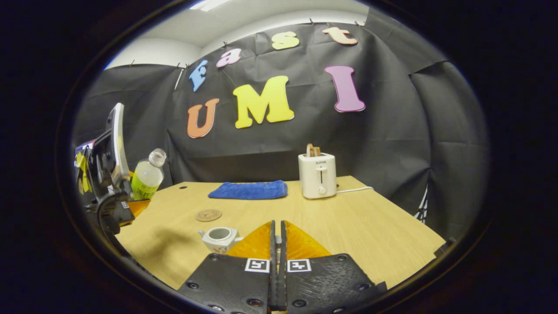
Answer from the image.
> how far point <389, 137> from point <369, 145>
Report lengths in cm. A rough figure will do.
12
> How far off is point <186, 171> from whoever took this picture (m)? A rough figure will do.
0.92
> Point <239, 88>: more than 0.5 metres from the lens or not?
Yes.
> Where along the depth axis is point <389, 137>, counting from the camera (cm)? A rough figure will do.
52
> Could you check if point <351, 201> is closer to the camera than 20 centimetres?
No.
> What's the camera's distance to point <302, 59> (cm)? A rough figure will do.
63
